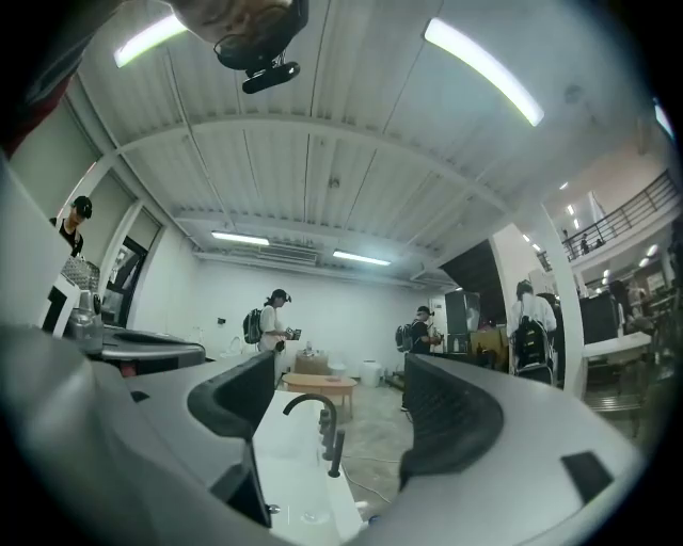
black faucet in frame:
yes
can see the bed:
no
